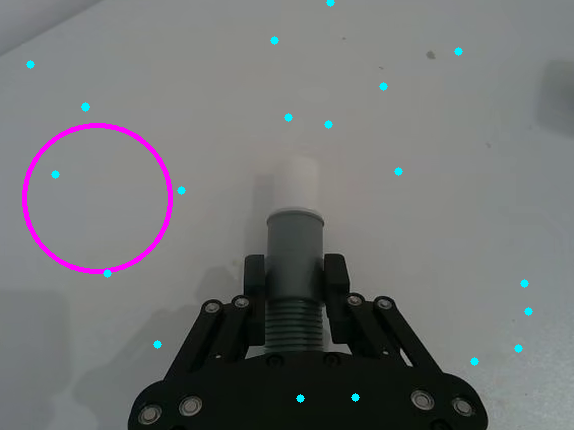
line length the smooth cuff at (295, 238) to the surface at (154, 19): 16.8 centimeters
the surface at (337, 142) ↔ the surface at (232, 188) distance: 5.7 centimeters
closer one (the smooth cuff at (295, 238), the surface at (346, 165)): The smooth cuff at (295, 238)
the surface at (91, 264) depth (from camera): 18.1 centimeters
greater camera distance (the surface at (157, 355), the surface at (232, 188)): The surface at (232, 188)
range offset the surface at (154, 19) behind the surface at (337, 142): 3.8 centimeters
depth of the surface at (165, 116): 20.8 centimeters
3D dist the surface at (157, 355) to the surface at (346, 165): 12.2 centimeters
